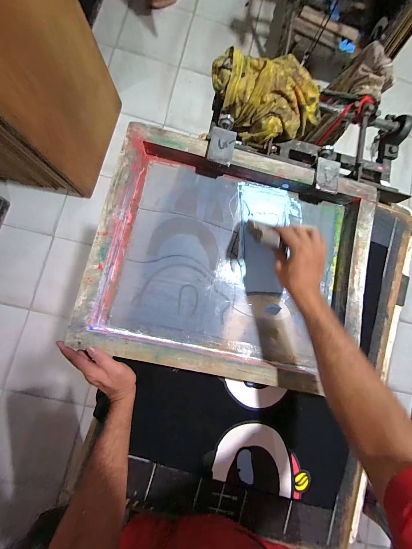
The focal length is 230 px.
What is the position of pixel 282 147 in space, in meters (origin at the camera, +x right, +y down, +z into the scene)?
(0.201, -0.335, 0.596)

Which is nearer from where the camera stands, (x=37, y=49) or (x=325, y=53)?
(x=37, y=49)

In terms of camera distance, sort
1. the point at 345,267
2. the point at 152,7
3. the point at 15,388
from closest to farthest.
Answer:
the point at 345,267, the point at 15,388, the point at 152,7

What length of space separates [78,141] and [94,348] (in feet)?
3.39

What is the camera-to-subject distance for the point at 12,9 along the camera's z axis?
66.9 centimetres

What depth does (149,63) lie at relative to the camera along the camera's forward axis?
4.380 feet

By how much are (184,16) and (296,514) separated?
239.6 cm

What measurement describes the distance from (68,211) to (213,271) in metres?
1.07

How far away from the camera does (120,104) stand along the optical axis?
1348 mm

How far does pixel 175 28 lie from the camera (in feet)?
4.74

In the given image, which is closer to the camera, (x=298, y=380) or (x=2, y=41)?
(x=298, y=380)

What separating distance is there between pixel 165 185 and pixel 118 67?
1.33 meters

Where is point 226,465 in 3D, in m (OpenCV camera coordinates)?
(0.042, 0.398, 0.473)

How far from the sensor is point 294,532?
0.47 meters

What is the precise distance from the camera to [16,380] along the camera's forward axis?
3.643ft

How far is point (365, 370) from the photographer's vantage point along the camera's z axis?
324 millimetres

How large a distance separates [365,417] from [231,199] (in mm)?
452

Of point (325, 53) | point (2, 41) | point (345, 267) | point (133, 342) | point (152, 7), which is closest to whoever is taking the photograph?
point (133, 342)

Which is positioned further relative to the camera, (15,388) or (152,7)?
(152,7)

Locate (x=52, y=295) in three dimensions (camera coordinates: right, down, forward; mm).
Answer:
(-806, 109, 1190)

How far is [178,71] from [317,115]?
129.3 cm

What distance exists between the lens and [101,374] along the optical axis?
1.316 feet

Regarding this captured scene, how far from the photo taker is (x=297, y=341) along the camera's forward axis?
49.5 cm
